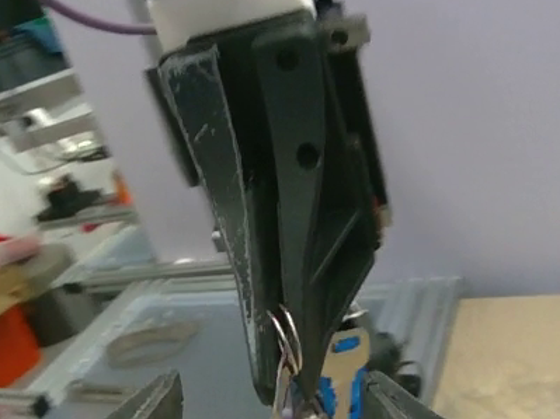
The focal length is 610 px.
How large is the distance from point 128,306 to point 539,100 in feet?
2.31

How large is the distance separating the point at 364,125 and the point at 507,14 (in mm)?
463

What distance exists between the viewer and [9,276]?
2.49m

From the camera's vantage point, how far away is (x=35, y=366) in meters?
2.54

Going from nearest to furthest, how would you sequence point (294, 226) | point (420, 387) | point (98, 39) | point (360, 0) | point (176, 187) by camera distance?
point (294, 226), point (420, 387), point (360, 0), point (98, 39), point (176, 187)

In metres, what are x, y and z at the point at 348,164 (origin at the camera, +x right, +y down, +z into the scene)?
(0.026, -0.017, 0.231)

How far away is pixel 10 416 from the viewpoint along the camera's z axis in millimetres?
817

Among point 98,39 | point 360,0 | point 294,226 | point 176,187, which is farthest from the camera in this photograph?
point 176,187

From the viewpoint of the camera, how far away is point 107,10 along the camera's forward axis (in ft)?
3.14

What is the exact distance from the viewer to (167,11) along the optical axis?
8.90 inches

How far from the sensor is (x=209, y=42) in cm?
21.9

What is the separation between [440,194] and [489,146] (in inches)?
3.34

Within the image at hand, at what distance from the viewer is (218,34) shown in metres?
0.22

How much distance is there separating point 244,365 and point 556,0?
1.779 ft

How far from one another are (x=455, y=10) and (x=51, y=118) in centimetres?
85.2

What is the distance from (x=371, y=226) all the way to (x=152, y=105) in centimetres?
85.6

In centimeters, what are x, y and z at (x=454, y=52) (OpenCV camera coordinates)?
(18.8, -16.9, 66.6)

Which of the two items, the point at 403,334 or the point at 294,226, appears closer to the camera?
the point at 294,226

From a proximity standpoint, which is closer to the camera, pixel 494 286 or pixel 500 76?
pixel 500 76

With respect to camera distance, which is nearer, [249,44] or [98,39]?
[249,44]

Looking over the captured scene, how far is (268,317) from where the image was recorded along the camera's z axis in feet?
0.66

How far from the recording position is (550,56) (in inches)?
24.79

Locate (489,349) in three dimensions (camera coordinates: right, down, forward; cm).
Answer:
(23.4, 15.7, 67.3)
